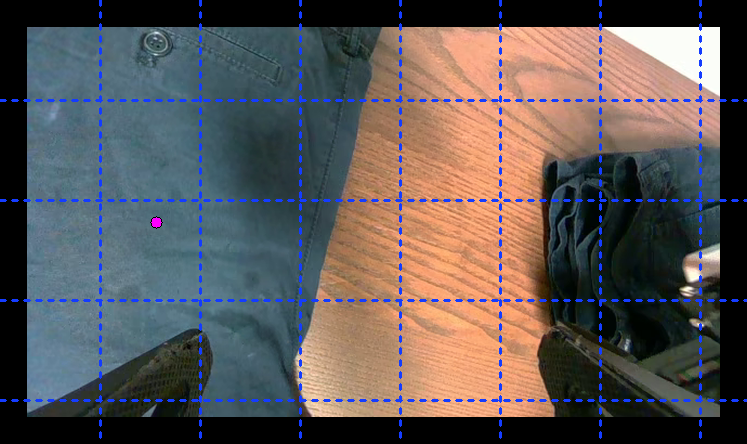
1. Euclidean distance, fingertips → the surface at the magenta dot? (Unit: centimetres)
16.1 centimeters
